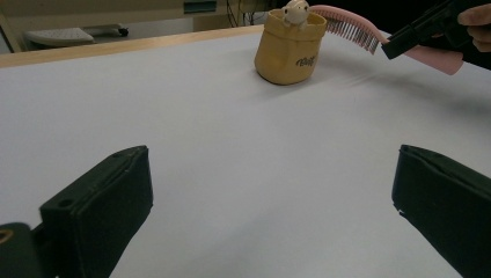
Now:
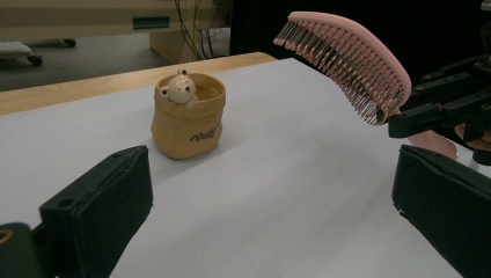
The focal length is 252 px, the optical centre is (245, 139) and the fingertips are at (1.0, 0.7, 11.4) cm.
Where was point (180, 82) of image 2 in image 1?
[299, 3]
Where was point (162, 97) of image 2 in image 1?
[277, 21]
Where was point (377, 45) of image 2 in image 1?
out of view
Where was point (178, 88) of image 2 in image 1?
[299, 7]
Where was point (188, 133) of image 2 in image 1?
[295, 56]
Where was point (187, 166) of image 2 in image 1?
[288, 90]
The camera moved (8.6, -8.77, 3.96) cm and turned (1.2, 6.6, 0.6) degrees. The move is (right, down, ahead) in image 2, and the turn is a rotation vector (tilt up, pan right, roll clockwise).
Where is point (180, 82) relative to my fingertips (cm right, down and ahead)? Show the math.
Same point in image 1: (299, 3)
Lens distortion: small
With the camera's turn undone = (299, 3) rotated by (-1.2, -6.6, -0.6) degrees = (267, 12)
Shift in x = 267 − 180 = 87 px
Pixels from centre = 267 − 245 = 22 px
Depth = (focal length × move right − pixels from centre × move ahead) ÷ shift = (252 × 8.6 − 22 × 3.96) ÷ 87 = (2167.2 − 87.12) ÷ 87 = 2080.08 ÷ 87 = 23.9 cm
Right of the camera = (x − centre x) × depth ÷ focal length = (180 − 245) × 23.9 ÷ 252 = -6.2 cm
Down from the camera = (y − centre y) × depth ÷ focal length = (82 − 139) × 23.9 ÷ 252 = -5.4 cm
From the fingertips = (right, down, depth) − fingertips = (-6.2, -5.4, 23.9) − (1.0, 0.7, 11.4) = (-7.2, -6.1, 12.5) cm
Is that point where the fingertips would close? no
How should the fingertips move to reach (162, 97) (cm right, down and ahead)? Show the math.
Same point in image 1: (277, 21)
Lens distortion: small
With the camera's turn undone = (277, 21) rotated by (-1.2, -6.6, -0.6) degrees = (246, 28)
Shift in x = 246 − 162 = 84 px
Pixels from centre = 246 − 245 = 1 px
Depth = (focal length × move right − pixels from centre × move ahead) ÷ shift = (252 × 8.6 − 1 × 3.96) ÷ 84 = (2167.2 − 3.96) ÷ 84 = 2163.24 ÷ 84 = 25.8 cm
Right of the camera = (x − centre x) × depth ÷ focal length = (162 − 245) × 25.8 ÷ 252 = -8.5 cm
Down from the camera = (y − centre y) × depth ÷ focal length = (97 − 139) × 25.8 ÷ 252 = -4.3 cm
From the fingertips = (right, down, depth) − fingertips = (-8.5, -4.3, 25.8) − (1.0, 0.7, 11.4) = (-9.5, -5.0, 14.4) cm
Is that point where the fingertips would close? no
